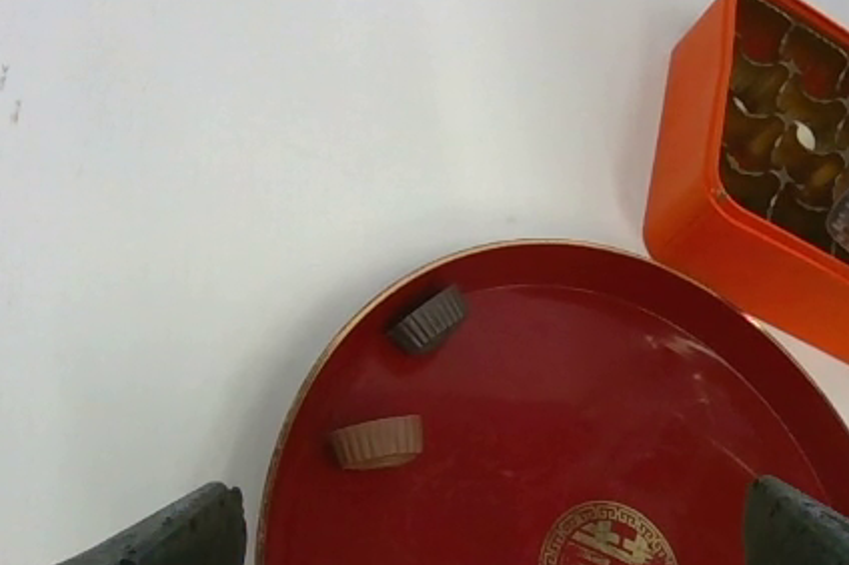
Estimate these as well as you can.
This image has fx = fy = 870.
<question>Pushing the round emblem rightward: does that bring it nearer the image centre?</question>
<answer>no</answer>
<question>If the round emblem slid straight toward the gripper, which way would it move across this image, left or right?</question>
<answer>left</answer>
